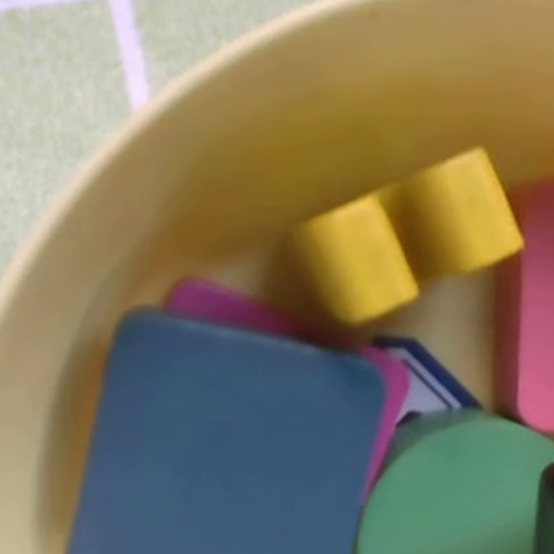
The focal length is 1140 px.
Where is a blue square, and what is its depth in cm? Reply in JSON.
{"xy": [223, 458], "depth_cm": 12.9}
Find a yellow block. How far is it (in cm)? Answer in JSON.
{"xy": [411, 234], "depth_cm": 12.9}
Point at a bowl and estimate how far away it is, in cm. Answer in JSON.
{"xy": [317, 93], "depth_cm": 12.3}
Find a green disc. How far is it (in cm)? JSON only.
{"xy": [447, 537], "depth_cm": 14.5}
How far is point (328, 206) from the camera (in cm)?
14.9
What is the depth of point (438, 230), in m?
0.123
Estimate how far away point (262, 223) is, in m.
0.146
